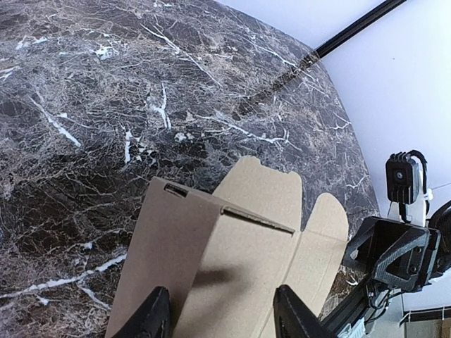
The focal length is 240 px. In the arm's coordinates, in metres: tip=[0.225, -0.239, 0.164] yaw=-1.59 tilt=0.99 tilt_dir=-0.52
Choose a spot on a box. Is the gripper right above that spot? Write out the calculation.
Box: pixel (221, 249)
Where the gripper would land: (221, 297)
Error right in the picture: about -0.005 m
Error up in the picture: about 0.021 m
Picture right, in the arm's axes = (cos(yaw), sin(yaw)) = (cos(-1.59), sin(-1.59)) = (-0.019, -1.000)
Picture up, in the arm's axes = (-sin(yaw), cos(yaw)) = (1.000, -0.019)
Move = error right * picture right + error up * picture up = -0.005 * (-0.019, -1.000) + 0.021 * (1.000, -0.019) = (0.021, 0.005) m
Target = tip + move = (0.225, -0.239) + (0.021, 0.005) = (0.246, -0.234) m
Distance to move = sqrt(0.021^2 + 0.005^2) = 0.022 m
Lined up (within 0.02 m)? 0.022 >= 0.02, so no
